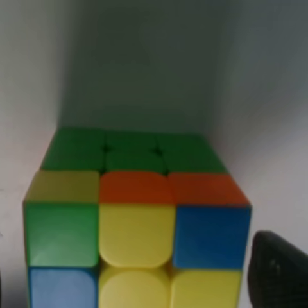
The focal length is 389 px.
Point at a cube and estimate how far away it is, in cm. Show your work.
Location: (135, 221)
Opposite edges: (99, 235), (173, 236)
Span in pixels = sqrt((173 - 99)^2 + (236 - 235)^2) = 74 px
True span: about 2.0 cm
Depth = focal length * true span / span in pixels = 389 * 2.0 / 74 = 10.5 cm
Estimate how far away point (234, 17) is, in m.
0.137
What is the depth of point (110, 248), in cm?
10.5
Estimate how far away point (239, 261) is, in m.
0.104
